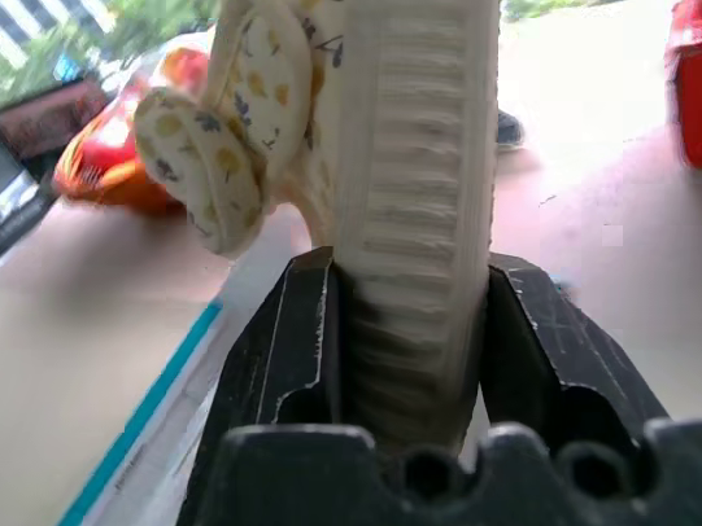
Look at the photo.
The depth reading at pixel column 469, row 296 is 7.3 cm.
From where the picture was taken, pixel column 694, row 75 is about 25.8 cm away.
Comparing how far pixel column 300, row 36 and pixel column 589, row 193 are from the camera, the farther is pixel column 589, row 193.
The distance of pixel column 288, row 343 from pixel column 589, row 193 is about 30.0 cm.
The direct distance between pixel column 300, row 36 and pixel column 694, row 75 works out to 24.8 cm.
